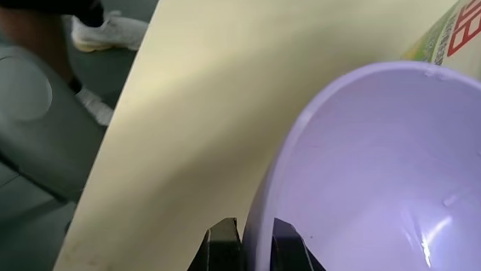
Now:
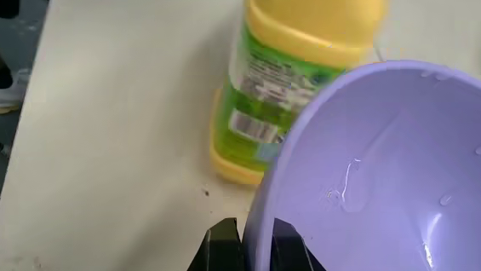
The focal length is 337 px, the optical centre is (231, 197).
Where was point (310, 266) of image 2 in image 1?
on the gripper
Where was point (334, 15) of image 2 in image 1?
out of view
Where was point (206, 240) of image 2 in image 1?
on the gripper
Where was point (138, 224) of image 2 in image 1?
hidden
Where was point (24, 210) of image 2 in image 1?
[108, 201]
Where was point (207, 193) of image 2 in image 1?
hidden
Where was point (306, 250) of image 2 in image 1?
on the gripper
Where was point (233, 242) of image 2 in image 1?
on the gripper
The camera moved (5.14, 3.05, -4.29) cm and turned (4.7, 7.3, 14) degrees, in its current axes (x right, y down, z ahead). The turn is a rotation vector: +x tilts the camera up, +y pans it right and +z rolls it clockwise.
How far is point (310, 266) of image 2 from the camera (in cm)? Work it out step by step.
In image 1: it moves with the camera, so can't triangulate
Depth by eye ≈ 6.8 cm
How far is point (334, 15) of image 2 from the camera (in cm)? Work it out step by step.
In image 1: out of view, so can't triangulate
Depth by eye ≈ 13.7 cm
